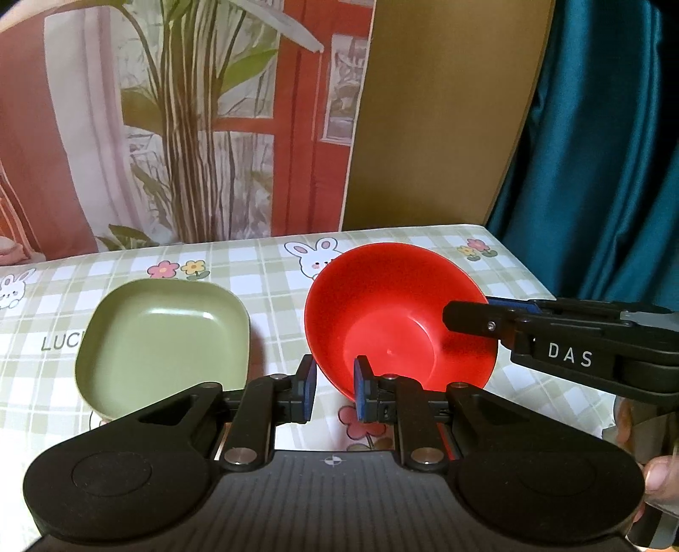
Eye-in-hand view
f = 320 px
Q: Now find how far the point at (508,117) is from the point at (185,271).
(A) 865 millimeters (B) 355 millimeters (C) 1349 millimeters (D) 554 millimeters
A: D
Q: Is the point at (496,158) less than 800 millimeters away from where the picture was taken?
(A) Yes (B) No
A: A
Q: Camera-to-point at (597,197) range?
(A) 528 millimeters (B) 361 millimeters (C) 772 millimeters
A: B
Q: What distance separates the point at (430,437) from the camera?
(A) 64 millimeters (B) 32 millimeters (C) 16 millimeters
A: A
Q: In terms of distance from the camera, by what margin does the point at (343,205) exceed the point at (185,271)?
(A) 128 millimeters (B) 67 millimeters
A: A
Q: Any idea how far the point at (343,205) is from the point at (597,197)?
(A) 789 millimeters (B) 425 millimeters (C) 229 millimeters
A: B
